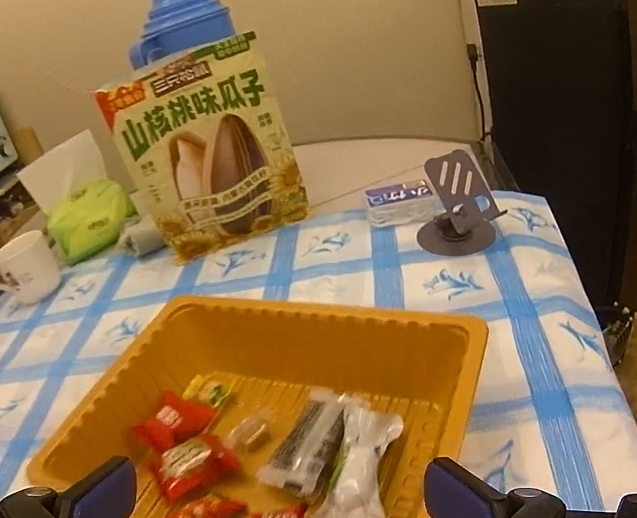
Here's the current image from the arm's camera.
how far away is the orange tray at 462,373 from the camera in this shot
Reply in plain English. Relative to the camera, the orange tray at 462,373 sits at a depth of 30.5 centimetres.
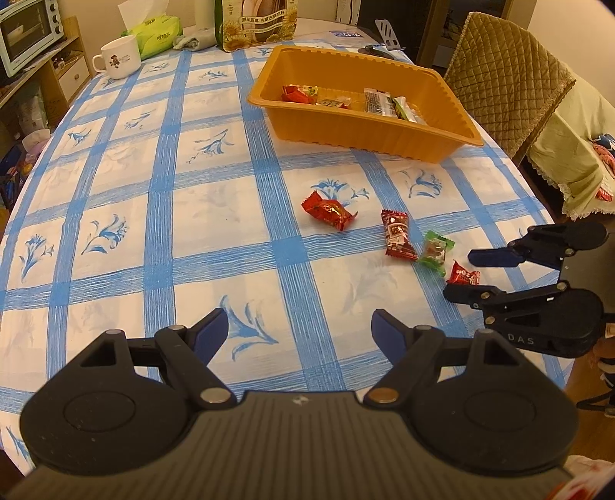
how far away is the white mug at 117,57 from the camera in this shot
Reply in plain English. Relative to the camera, the white mug at 117,57 sits at a depth of 40.6 centimetres.
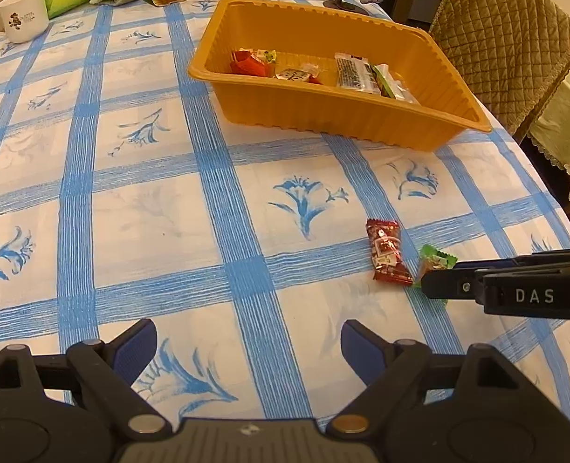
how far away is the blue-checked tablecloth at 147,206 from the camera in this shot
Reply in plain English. Relative to the camera, the blue-checked tablecloth at 147,206 sits at a depth of 24.9 centimetres.
